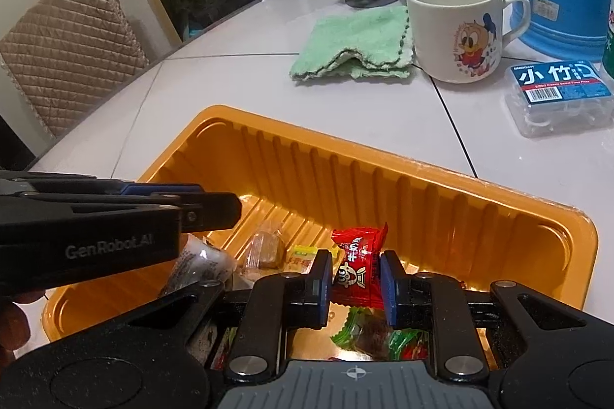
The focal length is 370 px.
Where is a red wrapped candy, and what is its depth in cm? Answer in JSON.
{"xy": [357, 249], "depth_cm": 14.3}
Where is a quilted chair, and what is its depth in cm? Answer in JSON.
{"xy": [66, 47], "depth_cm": 81.0}
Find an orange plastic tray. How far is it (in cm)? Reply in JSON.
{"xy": [357, 146], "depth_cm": 20.6}
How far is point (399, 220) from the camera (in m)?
0.21
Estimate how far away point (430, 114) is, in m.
0.31
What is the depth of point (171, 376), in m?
0.05
